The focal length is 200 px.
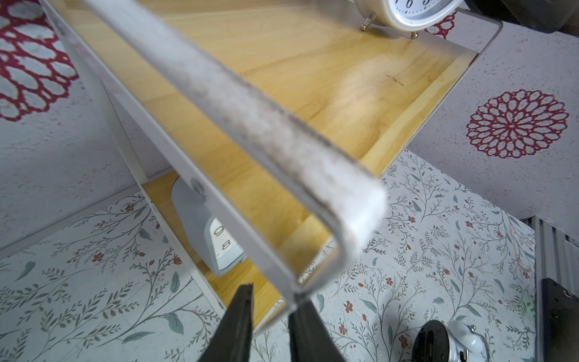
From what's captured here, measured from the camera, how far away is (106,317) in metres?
0.288

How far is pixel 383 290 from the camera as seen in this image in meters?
0.374

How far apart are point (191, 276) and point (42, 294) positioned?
8.06 inches

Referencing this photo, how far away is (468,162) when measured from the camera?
62.6 centimetres

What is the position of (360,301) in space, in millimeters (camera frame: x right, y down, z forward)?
(151, 204, 357)

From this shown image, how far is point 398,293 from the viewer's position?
37.6 cm

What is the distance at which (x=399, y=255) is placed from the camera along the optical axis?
42.5 centimetres

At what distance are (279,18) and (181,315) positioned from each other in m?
0.368

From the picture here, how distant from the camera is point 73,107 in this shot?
30.9cm

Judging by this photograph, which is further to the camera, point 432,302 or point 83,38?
point 432,302

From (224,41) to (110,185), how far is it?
44.0 centimetres

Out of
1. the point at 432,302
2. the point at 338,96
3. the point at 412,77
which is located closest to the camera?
the point at 338,96

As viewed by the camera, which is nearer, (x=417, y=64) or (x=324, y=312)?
(x=417, y=64)

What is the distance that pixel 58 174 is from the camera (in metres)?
0.339

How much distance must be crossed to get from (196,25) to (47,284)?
0.417 meters

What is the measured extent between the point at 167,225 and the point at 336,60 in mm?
224

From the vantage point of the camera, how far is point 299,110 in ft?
0.281

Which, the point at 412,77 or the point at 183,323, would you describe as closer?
the point at 412,77

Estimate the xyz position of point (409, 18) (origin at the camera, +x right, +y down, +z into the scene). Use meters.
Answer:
(0.107, -0.119, 0.160)

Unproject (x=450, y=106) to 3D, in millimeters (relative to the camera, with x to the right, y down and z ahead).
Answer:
(523, -203, 600)

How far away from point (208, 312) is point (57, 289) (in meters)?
0.223

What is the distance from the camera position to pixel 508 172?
0.573m

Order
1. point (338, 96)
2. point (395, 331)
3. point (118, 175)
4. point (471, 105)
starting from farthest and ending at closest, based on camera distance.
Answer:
point (471, 105) > point (118, 175) > point (395, 331) > point (338, 96)
